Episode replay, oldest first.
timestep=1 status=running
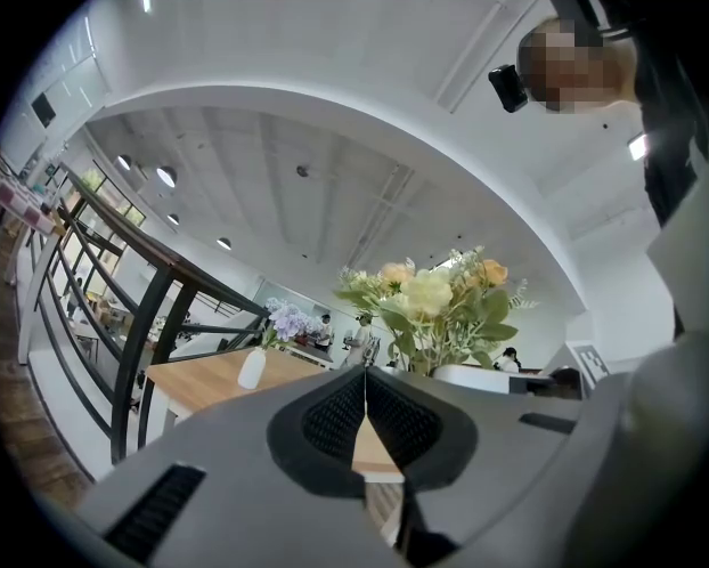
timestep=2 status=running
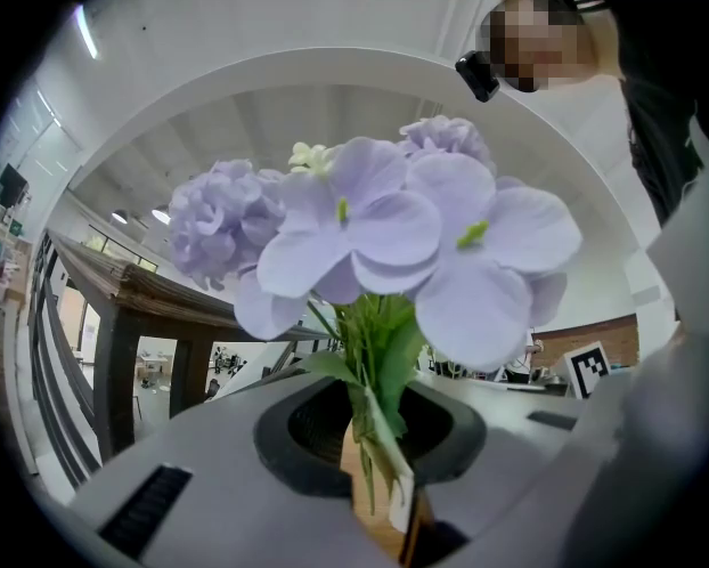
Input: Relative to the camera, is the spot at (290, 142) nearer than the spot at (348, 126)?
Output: no
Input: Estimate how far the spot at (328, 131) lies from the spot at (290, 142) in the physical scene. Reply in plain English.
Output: Around 0.69 m, point to point.
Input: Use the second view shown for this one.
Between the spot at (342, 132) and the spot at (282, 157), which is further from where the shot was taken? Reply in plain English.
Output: It's the spot at (282, 157).
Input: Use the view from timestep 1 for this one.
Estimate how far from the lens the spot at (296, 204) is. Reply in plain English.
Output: It's roughly 3.80 m from the lens.
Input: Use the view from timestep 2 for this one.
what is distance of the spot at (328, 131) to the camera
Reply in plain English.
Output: Depth: 1.96 m.
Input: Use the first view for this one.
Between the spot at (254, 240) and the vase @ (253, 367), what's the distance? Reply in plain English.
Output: Best guess: 6.34 m.
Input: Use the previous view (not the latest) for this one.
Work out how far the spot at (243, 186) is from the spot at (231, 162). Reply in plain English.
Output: Roughly 0.74 m in a straight line.
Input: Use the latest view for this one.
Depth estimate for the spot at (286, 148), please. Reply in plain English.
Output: It's about 2.29 m away.
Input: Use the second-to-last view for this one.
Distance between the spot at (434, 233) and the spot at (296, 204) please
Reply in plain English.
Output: That's roughly 3.15 m.
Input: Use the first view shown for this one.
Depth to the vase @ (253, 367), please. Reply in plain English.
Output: Roughly 0.43 m.
